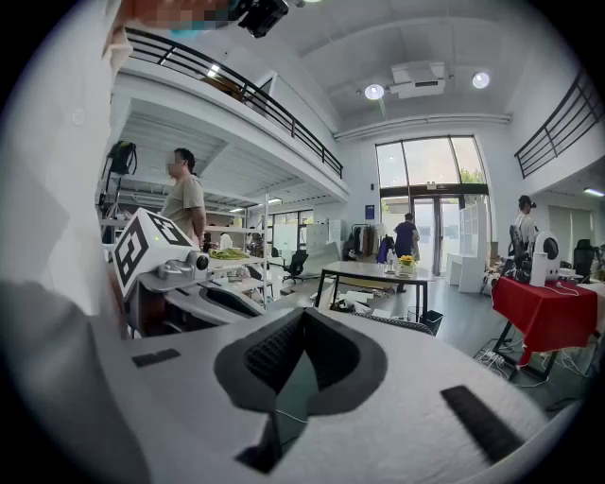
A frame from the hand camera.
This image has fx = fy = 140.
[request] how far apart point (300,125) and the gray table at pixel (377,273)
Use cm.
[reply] ~345.8 cm.
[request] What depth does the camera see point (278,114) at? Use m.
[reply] ~2.391 m.
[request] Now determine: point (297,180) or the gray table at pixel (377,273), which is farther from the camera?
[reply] Point (297,180).
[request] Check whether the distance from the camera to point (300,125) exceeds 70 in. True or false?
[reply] True.
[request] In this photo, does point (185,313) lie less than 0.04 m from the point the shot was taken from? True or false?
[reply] False.
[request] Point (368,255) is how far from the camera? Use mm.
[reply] ~4040 mm.
